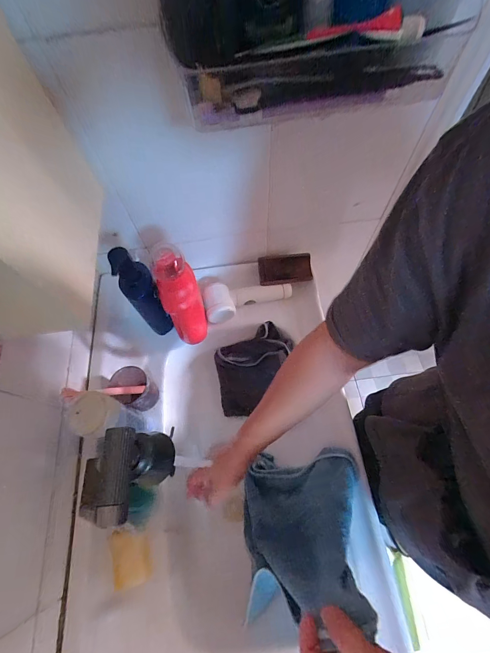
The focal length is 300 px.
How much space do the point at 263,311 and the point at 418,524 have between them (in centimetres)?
44.7

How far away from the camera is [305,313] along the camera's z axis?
687 millimetres

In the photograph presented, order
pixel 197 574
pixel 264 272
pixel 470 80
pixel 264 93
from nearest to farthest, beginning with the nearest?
1. pixel 264 93
2. pixel 470 80
3. pixel 197 574
4. pixel 264 272

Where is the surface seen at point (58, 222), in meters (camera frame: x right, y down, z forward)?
(-0.241, -0.134, 0.385)

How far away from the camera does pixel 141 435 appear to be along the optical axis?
30.1 cm

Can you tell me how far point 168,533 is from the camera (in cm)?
50.4

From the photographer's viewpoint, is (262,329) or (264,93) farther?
(262,329)

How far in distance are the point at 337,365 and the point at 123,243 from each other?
46.4 cm

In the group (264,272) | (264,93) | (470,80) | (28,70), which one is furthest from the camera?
(264,272)

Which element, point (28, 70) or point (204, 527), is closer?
point (28, 70)

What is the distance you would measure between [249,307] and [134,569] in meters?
0.499

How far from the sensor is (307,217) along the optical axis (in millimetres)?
577

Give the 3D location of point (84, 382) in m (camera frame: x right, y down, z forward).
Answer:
(-0.291, 0.102, 0.542)

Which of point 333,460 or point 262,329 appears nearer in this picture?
point 333,460

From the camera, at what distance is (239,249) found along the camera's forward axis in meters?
0.664

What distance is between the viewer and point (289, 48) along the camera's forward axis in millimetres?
260

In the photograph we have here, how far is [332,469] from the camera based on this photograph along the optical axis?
48.7cm

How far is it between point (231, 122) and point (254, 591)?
0.639 meters

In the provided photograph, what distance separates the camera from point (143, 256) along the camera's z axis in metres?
0.626

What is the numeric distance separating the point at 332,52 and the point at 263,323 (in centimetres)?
47.2

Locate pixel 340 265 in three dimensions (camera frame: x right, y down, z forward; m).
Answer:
(0.228, -0.146, 0.708)

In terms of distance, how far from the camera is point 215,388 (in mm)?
725

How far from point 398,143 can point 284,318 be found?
0.377 m
